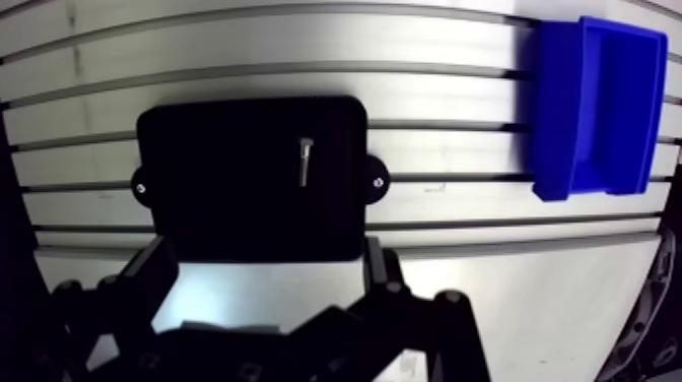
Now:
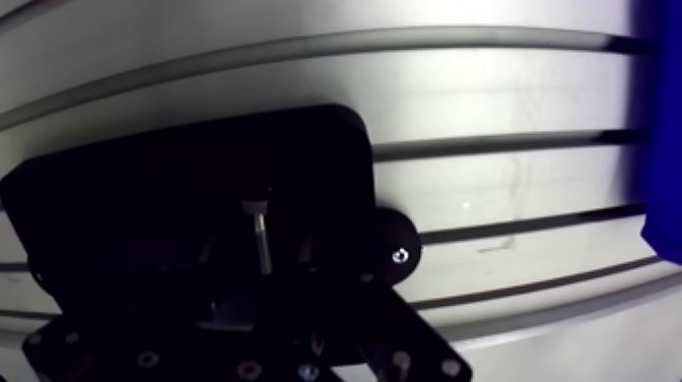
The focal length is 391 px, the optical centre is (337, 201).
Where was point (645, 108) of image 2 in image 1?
[530, 112]
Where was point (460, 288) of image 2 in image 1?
[413, 215]
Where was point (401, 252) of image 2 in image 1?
[378, 180]
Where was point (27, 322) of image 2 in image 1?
[97, 236]
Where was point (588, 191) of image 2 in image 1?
[493, 160]
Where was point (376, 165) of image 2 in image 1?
[369, 130]
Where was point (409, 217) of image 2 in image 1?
[384, 163]
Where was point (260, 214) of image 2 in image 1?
[307, 145]
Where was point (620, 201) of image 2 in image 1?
[516, 169]
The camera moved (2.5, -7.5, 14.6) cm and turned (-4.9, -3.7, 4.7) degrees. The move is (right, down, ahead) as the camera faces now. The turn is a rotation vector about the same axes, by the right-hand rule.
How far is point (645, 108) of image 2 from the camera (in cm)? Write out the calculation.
In image 1: (530, 112)
Lens distortion: too large to triangulate
Depth by eye ≈ 15.7 cm
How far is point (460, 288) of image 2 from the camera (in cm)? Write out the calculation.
In image 1: (413, 215)
Lens distortion: too large to triangulate
Depth by eye ≈ 21.4 cm
